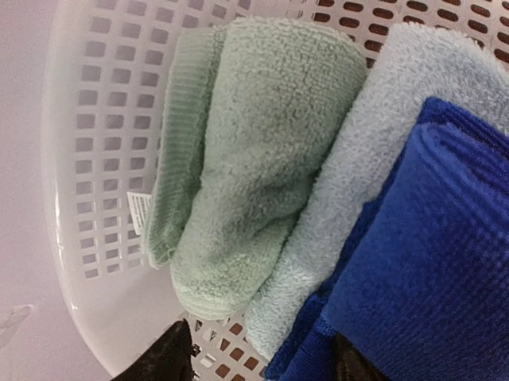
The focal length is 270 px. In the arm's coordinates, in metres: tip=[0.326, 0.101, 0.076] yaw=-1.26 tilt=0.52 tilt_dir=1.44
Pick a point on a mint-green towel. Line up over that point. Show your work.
Mint-green towel: at (254, 152)
Going straight down, the gripper lands at: (284, 311)
Offset right in the image ≈ -0.009 m
Offset up in the image ≈ 0.068 m
Image right, in the arm's axes = (cos(yaw), sin(yaw)) = (cos(-1.26), sin(-1.26)) = (0.306, -0.952)
Image up, in the arm's axes = (-sin(yaw), cos(yaw)) = (0.952, 0.306)
Move = offset right * image right + offset up * image up = -0.009 * (0.306, -0.952) + 0.068 * (0.952, 0.306) = (0.062, 0.029) m
New position = tip + move = (0.326, 0.101) + (0.062, 0.029) = (0.388, 0.130) m
Distance to move = sqrt(0.062^2 + 0.029^2) = 0.068 m
Lined up before moving (within 0.02 m)? 0.068 >= 0.02, so no
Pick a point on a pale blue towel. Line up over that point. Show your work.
Pale blue towel: at (374, 152)
Going straight down, the gripper lands at: (284, 311)
Offset right in the image ≈ 0.031 m
Offset up in the image ≈ 0.070 m
Image right, in the arm's axes = (cos(yaw), sin(yaw)) = (cos(-1.26), sin(-1.26)) = (0.306, -0.952)
Image up, in the arm's axes = (-sin(yaw), cos(yaw)) = (0.952, 0.306)
Move = offset right * image right + offset up * image up = 0.031 * (0.306, -0.952) + 0.070 * (0.952, 0.306) = (0.076, -0.008) m
New position = tip + move = (0.326, 0.101) + (0.076, -0.008) = (0.402, 0.093) m
Distance to move = sqrt(0.076^2 + (-0.008)^2) = 0.076 m
Lined up before moving (within 0.02 m)? 0.076 >= 0.02, so no
